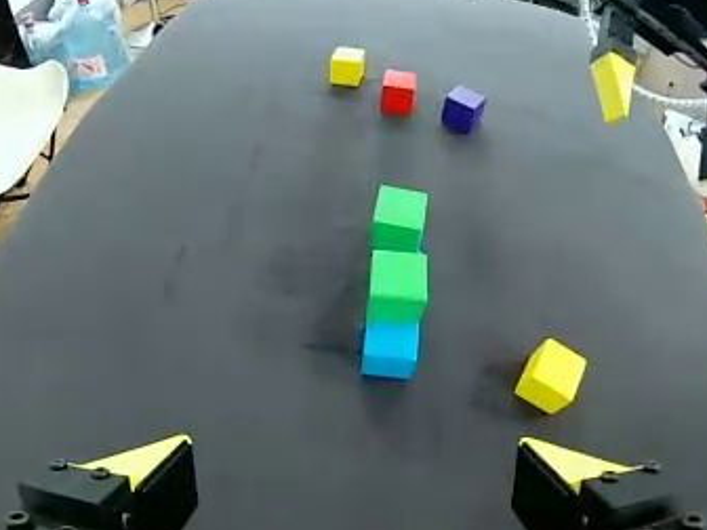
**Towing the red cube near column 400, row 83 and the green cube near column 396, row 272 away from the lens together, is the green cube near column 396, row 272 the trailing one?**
Yes

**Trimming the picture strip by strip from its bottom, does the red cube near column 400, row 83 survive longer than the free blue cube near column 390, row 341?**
Yes

